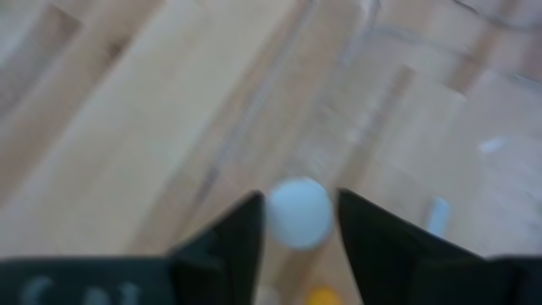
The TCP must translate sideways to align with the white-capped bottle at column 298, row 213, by 0.001 m to the left.
